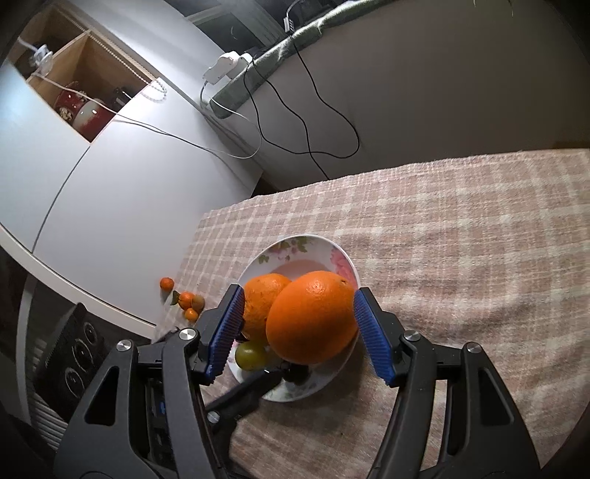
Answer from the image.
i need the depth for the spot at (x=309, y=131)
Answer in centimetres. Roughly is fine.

57 centimetres

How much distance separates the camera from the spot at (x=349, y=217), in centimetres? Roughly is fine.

27 centimetres

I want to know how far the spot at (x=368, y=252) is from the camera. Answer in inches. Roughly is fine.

9 inches

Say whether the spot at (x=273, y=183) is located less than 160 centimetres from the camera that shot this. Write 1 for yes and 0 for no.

1

